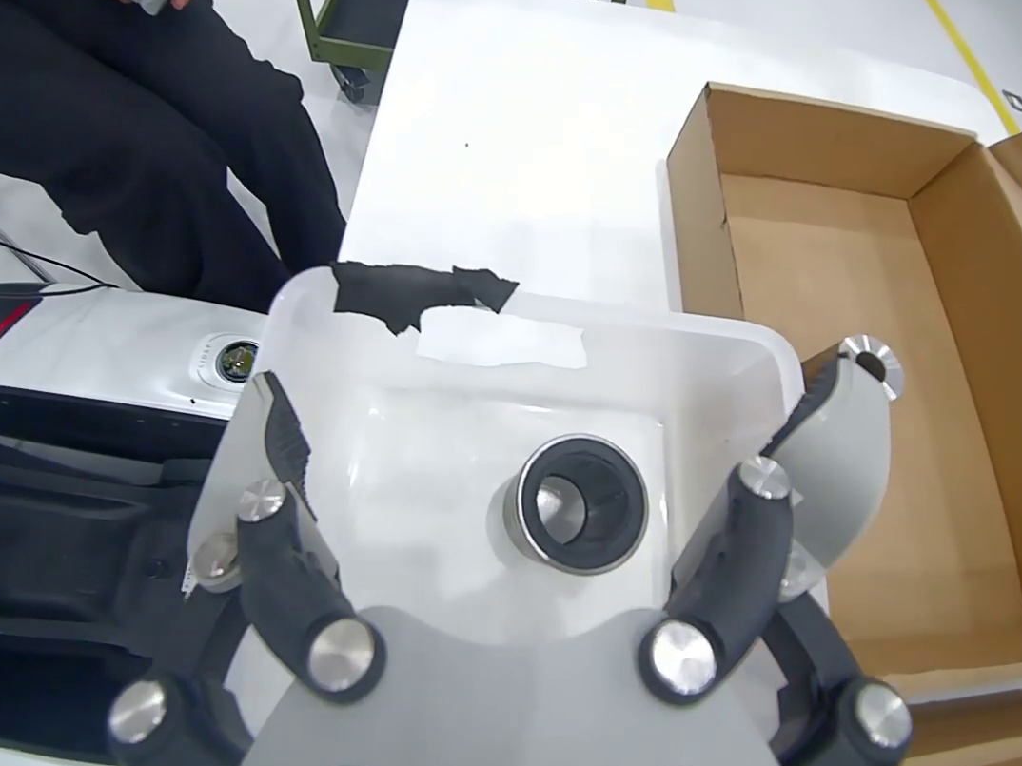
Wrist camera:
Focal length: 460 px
Can I get the width of the metal bushing at <588, 506>, in millimeters? No need to be exact. Don't use digits. -> Fifty-three millimetres
